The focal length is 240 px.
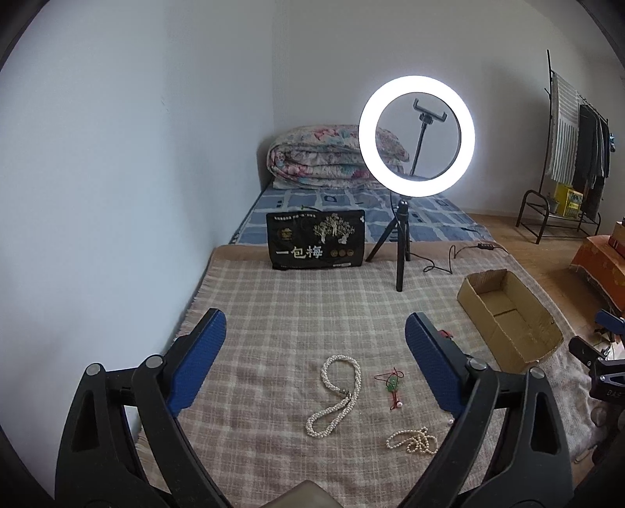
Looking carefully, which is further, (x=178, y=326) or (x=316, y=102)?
(x=316, y=102)

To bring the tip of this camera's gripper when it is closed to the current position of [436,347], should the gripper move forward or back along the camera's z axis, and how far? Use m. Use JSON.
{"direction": "back", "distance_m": 0.052}

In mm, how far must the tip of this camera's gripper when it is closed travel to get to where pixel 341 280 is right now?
445

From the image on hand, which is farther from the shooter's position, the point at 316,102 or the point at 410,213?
the point at 316,102

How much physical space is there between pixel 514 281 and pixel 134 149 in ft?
2.787

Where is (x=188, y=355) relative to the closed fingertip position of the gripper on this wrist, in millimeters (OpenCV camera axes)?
(-45, 5, -56)

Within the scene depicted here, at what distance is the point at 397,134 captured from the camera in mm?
1519

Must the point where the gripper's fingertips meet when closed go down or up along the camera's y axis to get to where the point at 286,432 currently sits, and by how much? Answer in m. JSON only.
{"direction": "down", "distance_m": 0.227}

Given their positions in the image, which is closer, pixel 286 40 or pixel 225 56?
pixel 225 56

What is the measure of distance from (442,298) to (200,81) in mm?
806

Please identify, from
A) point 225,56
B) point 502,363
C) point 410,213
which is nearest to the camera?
point 502,363

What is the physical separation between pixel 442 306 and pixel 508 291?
211mm

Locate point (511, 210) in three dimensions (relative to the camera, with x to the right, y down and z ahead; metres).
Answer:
(1.949, -0.354, 1.761)

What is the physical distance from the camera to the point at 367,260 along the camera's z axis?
642mm

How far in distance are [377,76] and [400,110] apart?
0.983 feet

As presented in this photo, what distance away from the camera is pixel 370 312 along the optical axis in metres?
0.476

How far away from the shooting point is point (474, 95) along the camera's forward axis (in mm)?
1285

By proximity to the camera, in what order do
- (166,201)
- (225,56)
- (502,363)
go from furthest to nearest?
(225,56) > (166,201) > (502,363)

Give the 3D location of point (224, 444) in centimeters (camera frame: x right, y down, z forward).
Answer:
(-12.4, 27.9, 23.8)

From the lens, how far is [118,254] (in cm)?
28.2

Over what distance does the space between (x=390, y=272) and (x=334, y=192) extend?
69.1cm

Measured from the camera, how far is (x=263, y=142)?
1.236 metres

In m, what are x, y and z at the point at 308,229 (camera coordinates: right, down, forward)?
(-0.011, -0.040, 0.575)

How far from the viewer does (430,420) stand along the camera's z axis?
260 millimetres

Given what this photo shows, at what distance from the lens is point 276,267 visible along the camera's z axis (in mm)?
610

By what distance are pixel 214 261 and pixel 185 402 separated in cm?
60.6

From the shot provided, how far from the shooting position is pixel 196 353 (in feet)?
0.262
